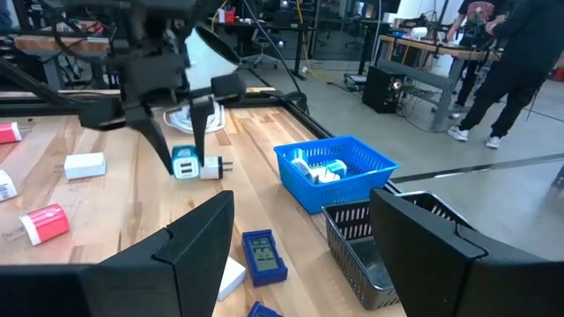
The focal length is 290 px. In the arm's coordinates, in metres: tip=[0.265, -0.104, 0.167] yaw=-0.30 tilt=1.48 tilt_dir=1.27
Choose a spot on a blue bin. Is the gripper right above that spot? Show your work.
Blue bin: at (312, 198)
Going straight down, the gripper lands: below the image
Offset right in the image: about 0.038 m
Offset up in the image: about 0.220 m
Image right, in the arm's axes = (cos(yaw), sin(yaw)) = (cos(-0.30), sin(-0.30)) = (0.955, -0.296)
Image up, in the arm's axes = (-sin(yaw), cos(yaw)) = (0.296, 0.955)
Move = offset right * image right + offset up * image up = 0.038 * (0.955, -0.296) + 0.220 * (0.296, 0.955) = (0.101, 0.199) m
Target = tip + move = (0.265, -0.104) + (0.101, 0.199) = (0.366, 0.095) m
Length of the move = sqrt(0.101^2 + 0.199^2) = 0.223 m
Lined up (within 0.02 m)? 0.223 >= 0.02, so no
